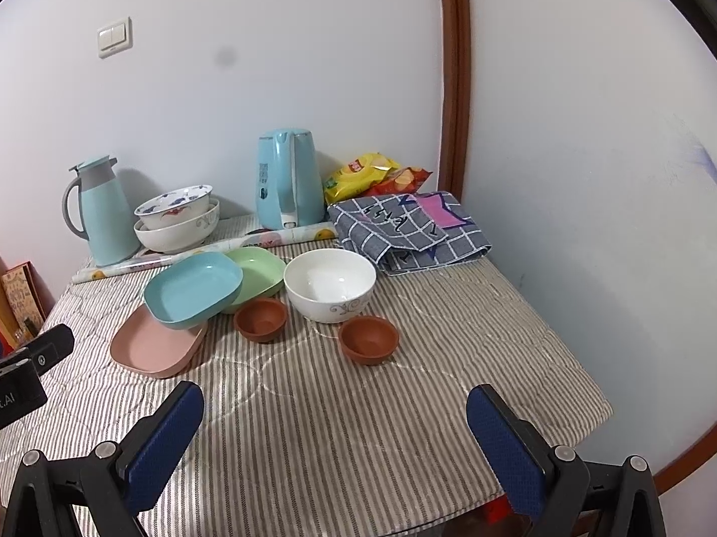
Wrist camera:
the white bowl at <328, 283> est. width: 11.7cm
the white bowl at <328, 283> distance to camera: 45.4cm
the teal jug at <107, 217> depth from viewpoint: 51.2cm
